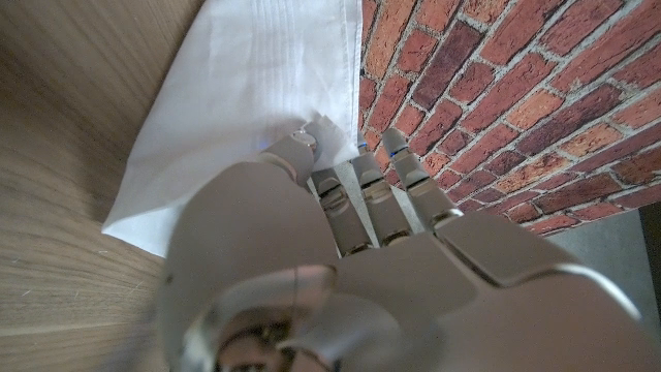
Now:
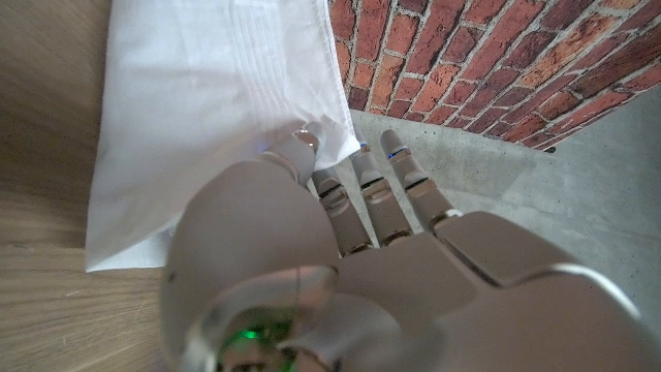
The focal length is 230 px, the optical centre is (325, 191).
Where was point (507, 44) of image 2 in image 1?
[489, 154]
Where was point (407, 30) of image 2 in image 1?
[414, 118]
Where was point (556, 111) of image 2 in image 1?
[521, 217]
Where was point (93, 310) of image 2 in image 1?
[107, 274]
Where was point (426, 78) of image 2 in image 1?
[421, 158]
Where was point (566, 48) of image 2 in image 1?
[532, 170]
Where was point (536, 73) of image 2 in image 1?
[509, 182]
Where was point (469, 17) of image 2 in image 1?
[463, 124]
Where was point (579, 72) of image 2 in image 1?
[541, 192]
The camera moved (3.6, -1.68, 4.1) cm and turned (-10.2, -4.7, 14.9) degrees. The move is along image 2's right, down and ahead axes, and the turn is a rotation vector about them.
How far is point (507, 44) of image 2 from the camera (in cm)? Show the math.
Same point in image 1: (489, 154)
Lens distortion: small, but non-square pixels can throw off triangulation
Depth: about 50.0 cm
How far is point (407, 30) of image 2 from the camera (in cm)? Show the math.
Same point in image 1: (414, 118)
Lens distortion: small, but non-square pixels can throw off triangulation
Depth: about 51.9 cm
